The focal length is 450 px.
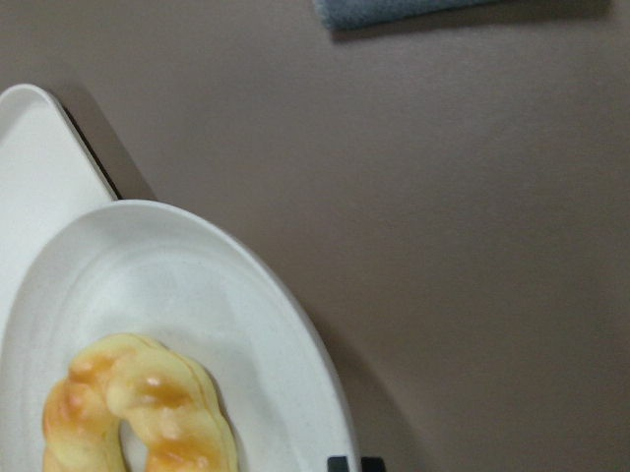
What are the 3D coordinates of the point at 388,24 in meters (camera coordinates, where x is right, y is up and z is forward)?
(0.034, 0.100, 0.216)

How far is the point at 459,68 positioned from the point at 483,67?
0.41 inches

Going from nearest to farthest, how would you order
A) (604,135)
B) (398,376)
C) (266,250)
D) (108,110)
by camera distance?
1. (604,135)
2. (398,376)
3. (266,250)
4. (108,110)

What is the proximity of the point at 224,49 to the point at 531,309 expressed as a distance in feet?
0.664

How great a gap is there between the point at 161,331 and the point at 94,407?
4.3cm

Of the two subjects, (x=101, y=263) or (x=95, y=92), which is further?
(x=95, y=92)

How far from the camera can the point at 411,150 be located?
21.5 centimetres

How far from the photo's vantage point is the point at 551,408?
19.9cm

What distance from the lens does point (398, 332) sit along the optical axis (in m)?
0.221

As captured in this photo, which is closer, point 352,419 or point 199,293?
point 199,293

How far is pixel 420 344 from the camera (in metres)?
0.217

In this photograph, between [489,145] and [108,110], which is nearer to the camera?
[489,145]

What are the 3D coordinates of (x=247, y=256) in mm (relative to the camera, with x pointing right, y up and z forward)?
(-26, -8, 174)

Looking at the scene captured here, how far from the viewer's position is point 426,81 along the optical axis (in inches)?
8.31

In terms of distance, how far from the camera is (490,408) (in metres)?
0.208

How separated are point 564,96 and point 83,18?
0.909 ft

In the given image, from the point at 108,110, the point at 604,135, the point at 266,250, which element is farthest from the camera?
the point at 108,110

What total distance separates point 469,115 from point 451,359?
113 millimetres

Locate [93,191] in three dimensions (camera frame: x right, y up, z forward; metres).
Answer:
(-0.139, 0.027, 0.284)

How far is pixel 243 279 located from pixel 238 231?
0.063 metres

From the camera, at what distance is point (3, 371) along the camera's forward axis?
24.3 centimetres

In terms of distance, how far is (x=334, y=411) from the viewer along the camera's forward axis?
14.8 centimetres

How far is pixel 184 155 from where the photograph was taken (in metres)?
0.261
